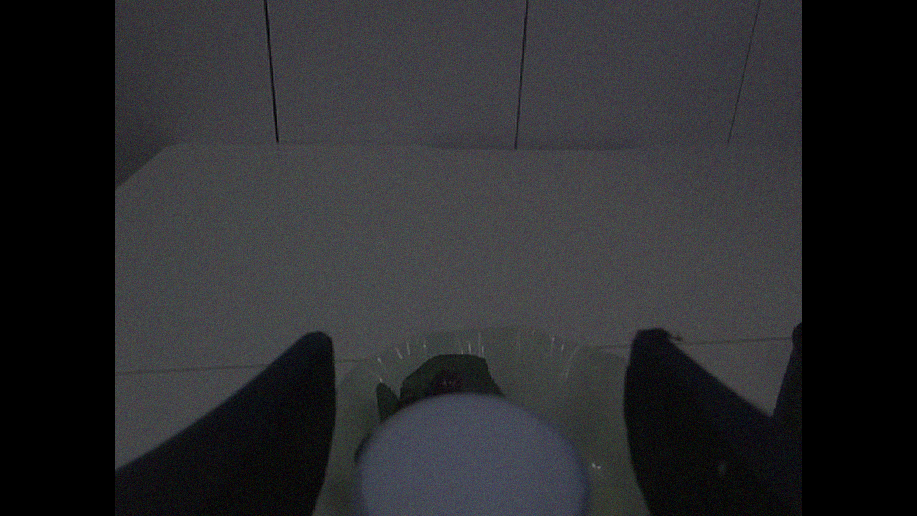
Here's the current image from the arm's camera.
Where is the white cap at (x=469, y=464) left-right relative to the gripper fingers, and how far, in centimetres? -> 0.2 cm left, roughly.
